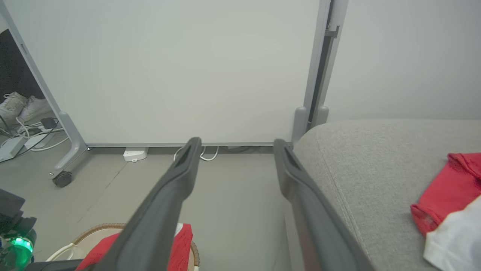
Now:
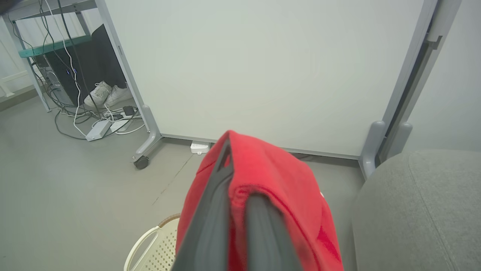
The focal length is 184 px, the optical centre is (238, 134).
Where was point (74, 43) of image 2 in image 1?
out of view
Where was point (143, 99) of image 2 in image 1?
[59, 105]
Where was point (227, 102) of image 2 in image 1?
[157, 100]
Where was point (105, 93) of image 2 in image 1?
[18, 106]
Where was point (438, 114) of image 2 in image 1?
[347, 96]
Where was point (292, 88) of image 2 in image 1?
[221, 81]
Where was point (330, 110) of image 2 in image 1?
[259, 100]
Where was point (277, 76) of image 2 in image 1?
[203, 69]
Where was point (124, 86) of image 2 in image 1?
[43, 96]
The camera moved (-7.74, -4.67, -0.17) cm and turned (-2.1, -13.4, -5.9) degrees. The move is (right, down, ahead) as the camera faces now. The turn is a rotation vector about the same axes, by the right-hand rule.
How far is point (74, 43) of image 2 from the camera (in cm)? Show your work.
Same point in image 1: out of view, so can't triangulate
Estimated depth ≈ 129.8 cm
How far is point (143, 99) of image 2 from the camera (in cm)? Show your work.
Same point in image 1: (59, 105)
Lens distortion: too large to triangulate
Estimated depth ≈ 86.2 cm
